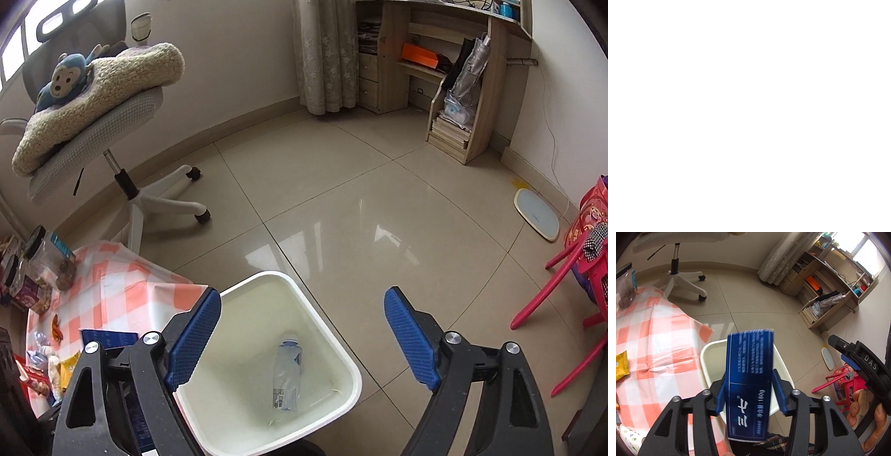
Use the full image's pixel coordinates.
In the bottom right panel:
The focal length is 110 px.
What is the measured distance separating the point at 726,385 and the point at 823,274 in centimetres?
166.6

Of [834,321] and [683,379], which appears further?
[834,321]

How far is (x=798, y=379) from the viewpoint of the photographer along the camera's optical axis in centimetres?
67.3

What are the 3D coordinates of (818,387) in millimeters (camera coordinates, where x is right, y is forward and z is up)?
(571, 725, -348)

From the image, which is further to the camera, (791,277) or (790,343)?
(791,277)

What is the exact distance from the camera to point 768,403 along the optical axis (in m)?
0.079

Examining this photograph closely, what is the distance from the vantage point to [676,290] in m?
0.576

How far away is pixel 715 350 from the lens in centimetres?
26.3

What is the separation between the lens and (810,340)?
38.60 inches

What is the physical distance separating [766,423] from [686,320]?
0.297 meters

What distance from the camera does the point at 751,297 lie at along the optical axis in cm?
89.5

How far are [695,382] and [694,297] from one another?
66.3 centimetres

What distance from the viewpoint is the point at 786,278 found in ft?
3.787

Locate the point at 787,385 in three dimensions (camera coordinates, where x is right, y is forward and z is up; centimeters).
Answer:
(3.2, 8.6, -3.5)

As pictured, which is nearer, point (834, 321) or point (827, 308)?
point (827, 308)

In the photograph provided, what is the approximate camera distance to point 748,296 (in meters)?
0.876

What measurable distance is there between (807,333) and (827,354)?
383 millimetres
